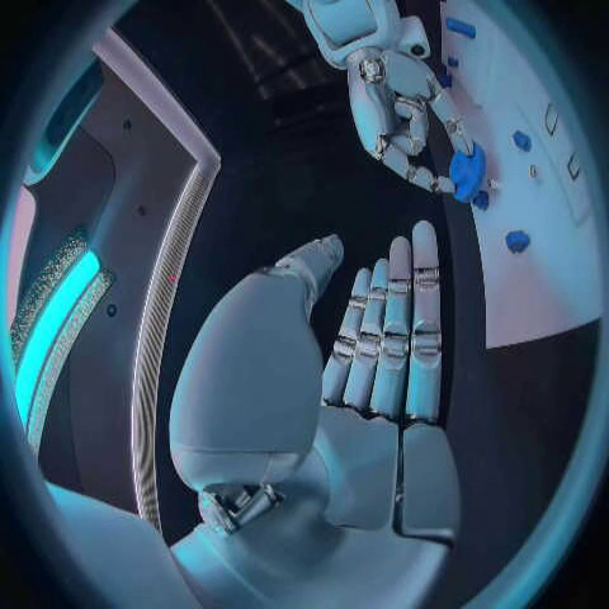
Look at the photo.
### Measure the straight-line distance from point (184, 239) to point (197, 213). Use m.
0.22

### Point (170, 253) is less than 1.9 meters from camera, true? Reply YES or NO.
YES

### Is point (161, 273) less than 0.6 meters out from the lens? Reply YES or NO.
NO

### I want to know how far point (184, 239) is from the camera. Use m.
1.28

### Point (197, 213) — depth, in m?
1.32

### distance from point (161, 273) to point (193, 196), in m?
0.65

